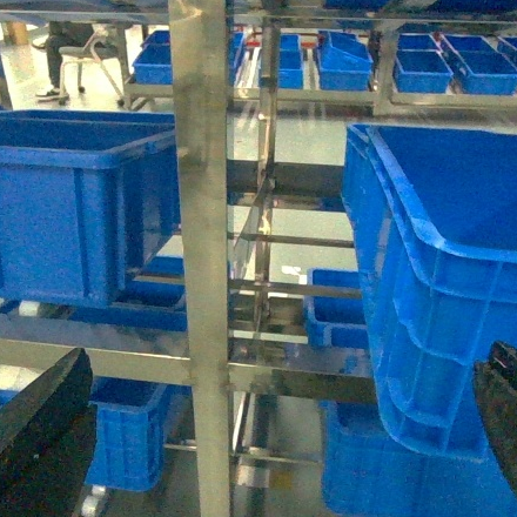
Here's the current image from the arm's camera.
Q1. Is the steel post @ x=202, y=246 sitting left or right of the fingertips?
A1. left

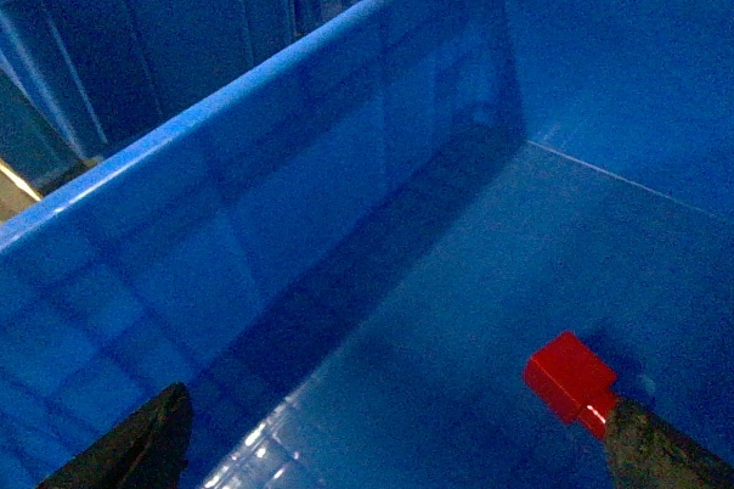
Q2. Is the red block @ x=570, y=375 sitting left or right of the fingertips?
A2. right

